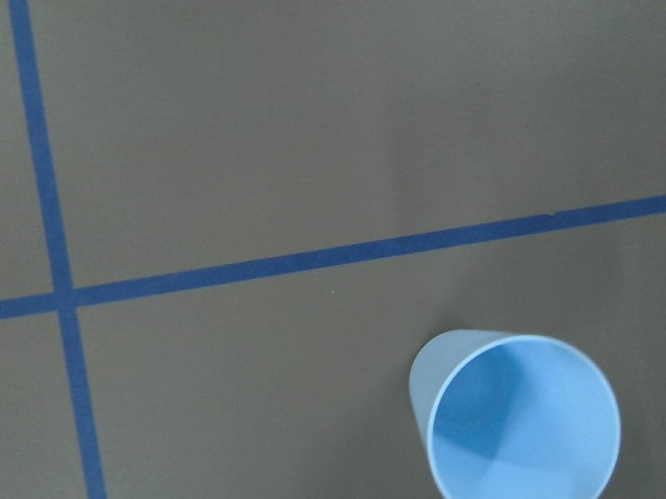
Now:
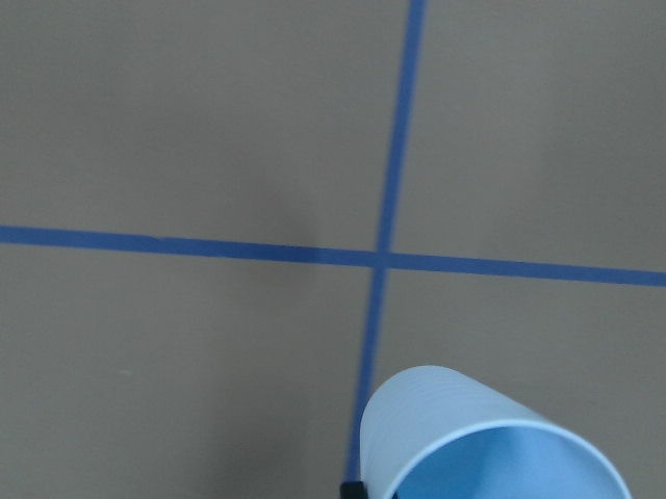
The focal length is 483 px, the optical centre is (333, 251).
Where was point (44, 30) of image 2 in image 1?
[422, 43]
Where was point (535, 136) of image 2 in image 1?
out of view
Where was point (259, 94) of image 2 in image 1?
[620, 52]
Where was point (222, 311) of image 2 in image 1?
[630, 276]
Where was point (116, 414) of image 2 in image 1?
hidden
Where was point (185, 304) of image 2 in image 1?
[595, 276]
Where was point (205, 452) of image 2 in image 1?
[643, 433]
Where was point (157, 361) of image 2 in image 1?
[580, 343]
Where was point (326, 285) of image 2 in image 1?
out of view
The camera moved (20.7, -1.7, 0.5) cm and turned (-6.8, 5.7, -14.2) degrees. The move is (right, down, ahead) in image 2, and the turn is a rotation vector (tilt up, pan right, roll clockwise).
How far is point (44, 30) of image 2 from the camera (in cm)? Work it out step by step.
Match in image 1: (422, 43)
Lens distortion: small
With the camera's turn undone = (422, 43) rotated by (6.8, -5.7, 14.2) degrees = (434, 1)
Disparity in x = 434 - 44 = 390 px
Pixels from centre = 434 - 333 = 101 px
Depth = (focal length * move right - pixels from centre * move ahead) / disparity = (483 * 20.7 - 101 * 0.5) / 390 = (9998.1 - 50.5) / 390 = 9947.6 / 390 = 25.5 cm
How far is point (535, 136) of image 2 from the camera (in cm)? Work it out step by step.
Match in image 1: out of view, so can't triangulate
Estimated depth ~ 30.1 cm
